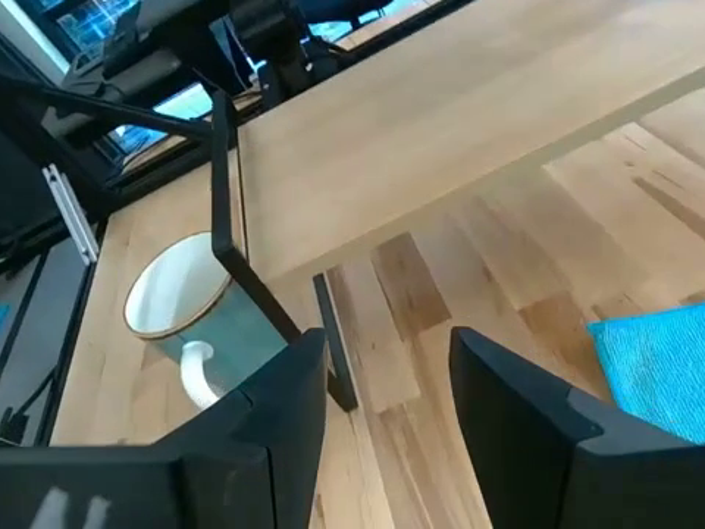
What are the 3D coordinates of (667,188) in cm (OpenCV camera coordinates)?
(24.4, -5.9, 36.8)

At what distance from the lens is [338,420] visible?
350 mm

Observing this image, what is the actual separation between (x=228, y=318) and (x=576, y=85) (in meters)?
0.253

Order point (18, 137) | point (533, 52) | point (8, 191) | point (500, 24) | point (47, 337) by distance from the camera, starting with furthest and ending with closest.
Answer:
point (8, 191), point (47, 337), point (18, 137), point (500, 24), point (533, 52)

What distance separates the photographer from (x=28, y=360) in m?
2.118

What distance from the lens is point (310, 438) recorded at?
8.0cm

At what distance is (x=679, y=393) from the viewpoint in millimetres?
268

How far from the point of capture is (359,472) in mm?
319

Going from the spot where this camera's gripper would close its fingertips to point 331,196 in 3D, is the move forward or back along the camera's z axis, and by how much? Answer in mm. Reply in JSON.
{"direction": "forward", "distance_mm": 171}

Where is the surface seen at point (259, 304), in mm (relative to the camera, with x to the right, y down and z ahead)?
(-51, 22, 259)

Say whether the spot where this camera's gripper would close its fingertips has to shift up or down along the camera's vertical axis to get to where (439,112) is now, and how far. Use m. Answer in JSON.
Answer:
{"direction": "up", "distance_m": 0.112}

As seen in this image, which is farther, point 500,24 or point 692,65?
point 500,24

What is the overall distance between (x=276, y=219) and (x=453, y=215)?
0.687 feet

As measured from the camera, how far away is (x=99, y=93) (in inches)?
38.26

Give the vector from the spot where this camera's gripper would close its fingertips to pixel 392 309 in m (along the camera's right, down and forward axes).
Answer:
(0.024, 0.018, 0.289)

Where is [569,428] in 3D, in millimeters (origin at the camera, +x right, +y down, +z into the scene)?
(29, 22, 63)

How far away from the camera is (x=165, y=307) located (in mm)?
361

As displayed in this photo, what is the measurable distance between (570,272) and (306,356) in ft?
1.038

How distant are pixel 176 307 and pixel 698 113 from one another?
1.502 ft

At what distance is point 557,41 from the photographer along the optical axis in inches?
11.47

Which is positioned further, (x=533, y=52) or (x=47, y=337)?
(x=47, y=337)

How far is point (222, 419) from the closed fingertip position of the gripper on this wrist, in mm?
53

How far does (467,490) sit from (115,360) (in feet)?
1.275

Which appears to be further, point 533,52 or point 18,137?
point 18,137

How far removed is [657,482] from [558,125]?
0.750 ft

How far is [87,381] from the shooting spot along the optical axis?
49.6cm

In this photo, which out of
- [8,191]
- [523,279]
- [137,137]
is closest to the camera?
[523,279]
